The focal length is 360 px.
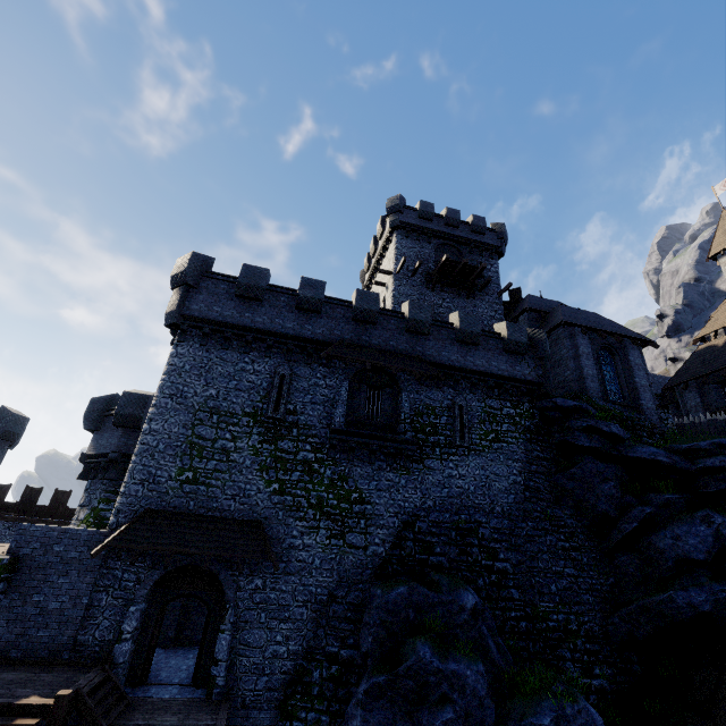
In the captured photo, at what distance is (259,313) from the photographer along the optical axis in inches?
716

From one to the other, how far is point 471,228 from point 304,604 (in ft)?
101

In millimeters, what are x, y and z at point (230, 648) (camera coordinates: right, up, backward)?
(-4704, -10156, -12922)

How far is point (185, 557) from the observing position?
13594 millimetres

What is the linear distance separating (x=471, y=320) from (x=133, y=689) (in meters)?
21.1

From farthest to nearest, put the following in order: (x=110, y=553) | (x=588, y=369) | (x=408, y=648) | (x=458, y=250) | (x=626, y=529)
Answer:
(x=458, y=250)
(x=588, y=369)
(x=626, y=529)
(x=110, y=553)
(x=408, y=648)

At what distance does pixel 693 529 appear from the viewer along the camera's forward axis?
1534cm

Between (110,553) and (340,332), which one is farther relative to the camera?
(340,332)

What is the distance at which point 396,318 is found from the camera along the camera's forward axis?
20094 mm

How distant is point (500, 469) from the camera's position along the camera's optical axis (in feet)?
60.0

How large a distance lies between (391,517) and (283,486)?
4990 millimetres

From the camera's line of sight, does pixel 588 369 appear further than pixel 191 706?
Yes

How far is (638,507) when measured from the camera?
16.9 metres

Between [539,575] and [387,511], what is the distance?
7.25 metres

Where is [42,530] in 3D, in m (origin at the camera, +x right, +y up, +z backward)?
(-11.41, -5.96, -12.93)

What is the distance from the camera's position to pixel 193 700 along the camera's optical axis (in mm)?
11938

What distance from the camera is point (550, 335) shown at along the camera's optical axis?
24.4m

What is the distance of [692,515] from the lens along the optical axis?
1569cm

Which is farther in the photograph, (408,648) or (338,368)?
(338,368)

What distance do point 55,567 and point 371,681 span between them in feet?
37.2

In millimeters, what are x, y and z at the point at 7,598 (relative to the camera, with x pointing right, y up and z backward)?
(-11749, -7776, -11992)

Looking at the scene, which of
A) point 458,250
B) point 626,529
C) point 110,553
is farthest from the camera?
point 458,250

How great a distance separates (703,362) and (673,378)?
2181 millimetres
